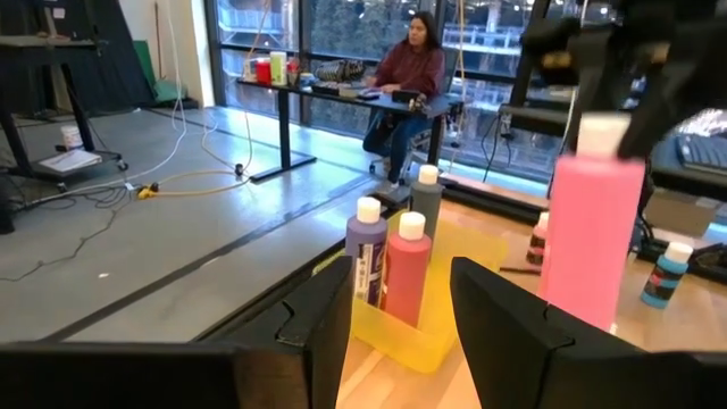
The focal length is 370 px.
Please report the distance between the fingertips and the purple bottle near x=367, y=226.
0.319 m
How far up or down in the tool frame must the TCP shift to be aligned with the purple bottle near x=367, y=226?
0.111 m down
